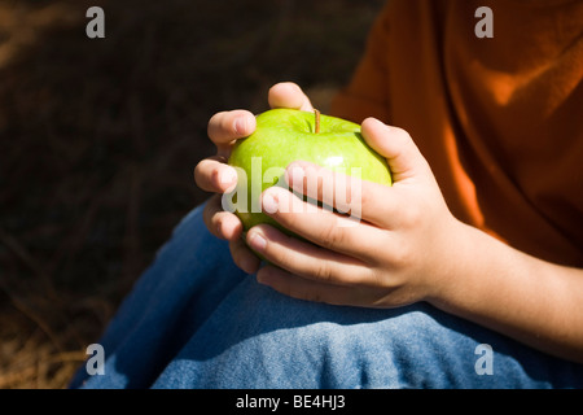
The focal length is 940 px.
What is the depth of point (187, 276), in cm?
53.1
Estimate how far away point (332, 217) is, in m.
0.42
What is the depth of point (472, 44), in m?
0.52
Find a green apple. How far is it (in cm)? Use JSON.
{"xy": [292, 147], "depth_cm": 43.6}
